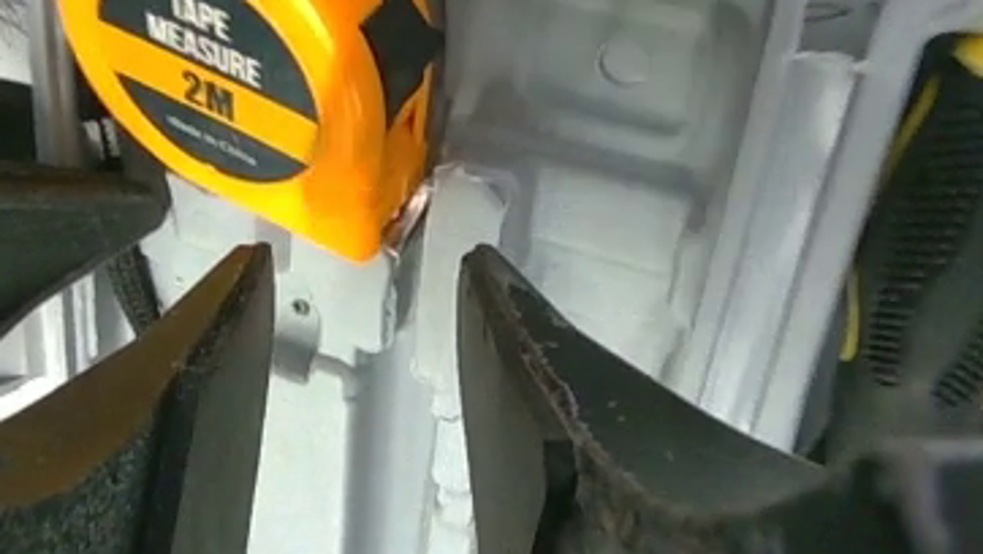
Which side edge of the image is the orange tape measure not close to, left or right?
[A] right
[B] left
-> [A] right
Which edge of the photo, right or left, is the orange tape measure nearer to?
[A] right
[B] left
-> [B] left
